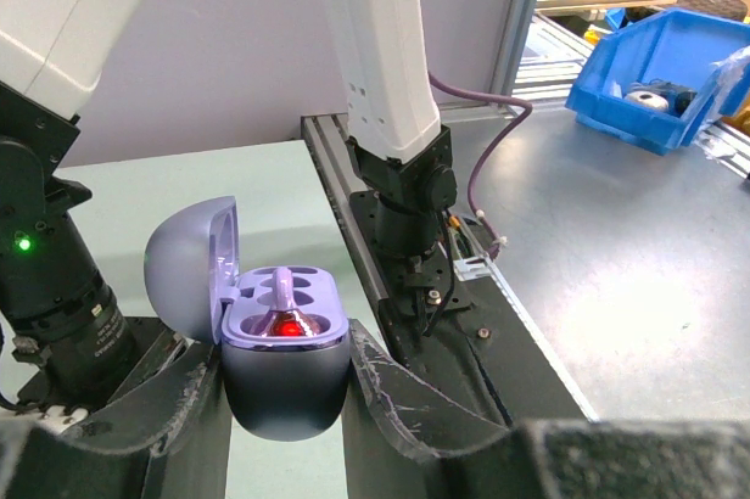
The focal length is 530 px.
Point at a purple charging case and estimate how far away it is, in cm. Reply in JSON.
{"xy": [284, 373], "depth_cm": 10.2}
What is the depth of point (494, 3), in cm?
72.2
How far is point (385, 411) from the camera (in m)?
0.083
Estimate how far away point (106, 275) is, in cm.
53.9
